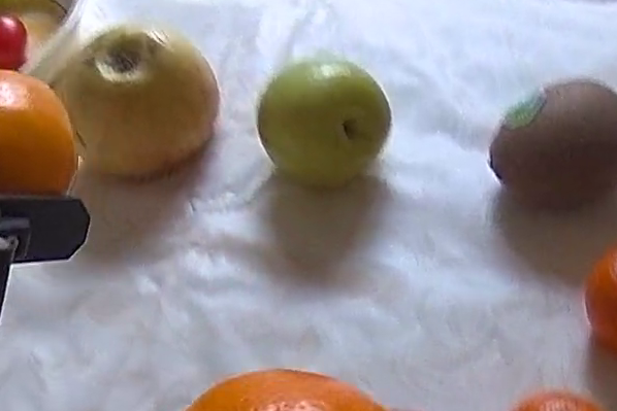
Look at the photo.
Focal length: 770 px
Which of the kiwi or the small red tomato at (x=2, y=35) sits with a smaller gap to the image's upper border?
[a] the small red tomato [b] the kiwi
[a] the small red tomato
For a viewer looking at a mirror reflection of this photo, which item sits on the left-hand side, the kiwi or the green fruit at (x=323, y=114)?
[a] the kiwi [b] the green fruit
[a] the kiwi
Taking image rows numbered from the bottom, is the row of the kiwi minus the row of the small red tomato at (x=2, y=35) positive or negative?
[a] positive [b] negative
[b] negative
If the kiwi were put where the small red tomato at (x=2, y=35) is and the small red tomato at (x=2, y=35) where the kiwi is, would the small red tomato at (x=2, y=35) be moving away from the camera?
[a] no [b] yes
[a] no
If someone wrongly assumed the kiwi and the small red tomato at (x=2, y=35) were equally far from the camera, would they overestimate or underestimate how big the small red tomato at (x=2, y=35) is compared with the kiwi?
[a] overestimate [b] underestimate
[b] underestimate
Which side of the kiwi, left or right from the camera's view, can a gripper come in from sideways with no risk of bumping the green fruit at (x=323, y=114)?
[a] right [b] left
[a] right
